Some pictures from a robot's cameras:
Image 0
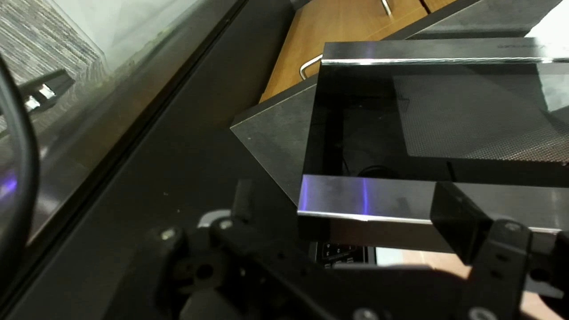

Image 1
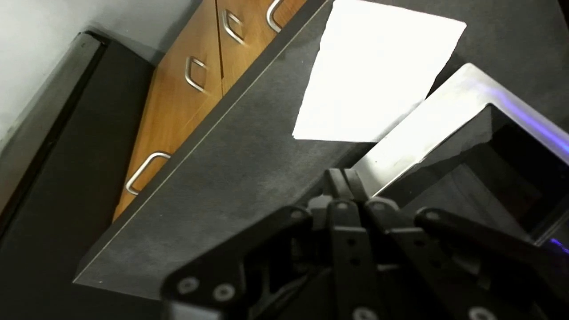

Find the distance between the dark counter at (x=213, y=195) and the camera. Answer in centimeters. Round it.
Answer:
Depth: 45 cm.
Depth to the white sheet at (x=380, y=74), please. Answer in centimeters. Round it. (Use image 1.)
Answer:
I'd say 36 cm.
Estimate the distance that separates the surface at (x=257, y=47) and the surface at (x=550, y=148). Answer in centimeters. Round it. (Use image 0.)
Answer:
They're about 71 cm apart.
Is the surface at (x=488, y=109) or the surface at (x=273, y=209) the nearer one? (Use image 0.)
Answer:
Closer: the surface at (x=488, y=109)
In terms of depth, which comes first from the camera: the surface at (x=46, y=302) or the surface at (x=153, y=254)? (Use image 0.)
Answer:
The surface at (x=153, y=254) is in front.
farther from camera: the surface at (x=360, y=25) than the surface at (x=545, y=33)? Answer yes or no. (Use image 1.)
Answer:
No.
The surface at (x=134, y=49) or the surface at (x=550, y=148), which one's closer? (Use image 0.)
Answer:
It's the surface at (x=550, y=148).
